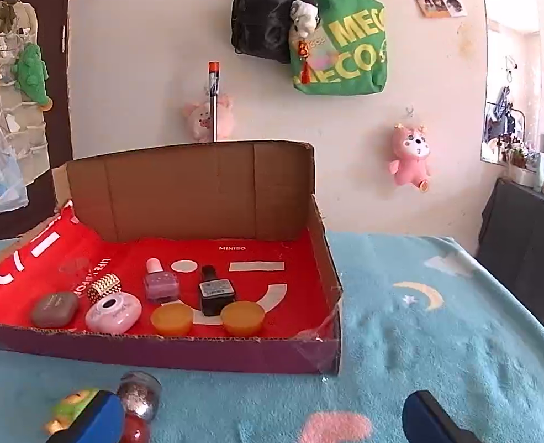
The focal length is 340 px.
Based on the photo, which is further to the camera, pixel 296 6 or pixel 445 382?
pixel 296 6

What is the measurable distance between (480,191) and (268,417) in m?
1.398

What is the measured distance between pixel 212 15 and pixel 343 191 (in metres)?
0.872

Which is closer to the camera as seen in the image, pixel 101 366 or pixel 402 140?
pixel 101 366

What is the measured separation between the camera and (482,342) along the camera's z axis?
0.263m

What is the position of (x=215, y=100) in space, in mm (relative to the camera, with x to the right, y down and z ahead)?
(-192, -433, 1132)

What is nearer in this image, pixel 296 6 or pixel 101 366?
pixel 101 366

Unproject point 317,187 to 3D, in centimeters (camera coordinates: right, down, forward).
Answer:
(17.8, -13.7, 131.8)

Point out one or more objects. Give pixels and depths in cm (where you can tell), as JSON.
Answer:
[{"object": "green toy", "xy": [71, 408]}, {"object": "glitter ball", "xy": [138, 394], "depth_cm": 18.1}, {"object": "red ball", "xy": [135, 436], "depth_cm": 15.4}]

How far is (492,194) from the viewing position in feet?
3.993

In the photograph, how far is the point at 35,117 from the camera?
1.027m

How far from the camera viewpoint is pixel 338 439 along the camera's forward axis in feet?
0.567

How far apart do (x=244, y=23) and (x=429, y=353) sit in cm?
109.3

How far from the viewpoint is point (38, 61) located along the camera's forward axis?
90.3 centimetres

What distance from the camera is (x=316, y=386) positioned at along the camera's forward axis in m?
0.220

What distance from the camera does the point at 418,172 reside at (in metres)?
1.182

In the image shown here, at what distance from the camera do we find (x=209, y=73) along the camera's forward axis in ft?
3.985

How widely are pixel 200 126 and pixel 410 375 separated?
1127 mm
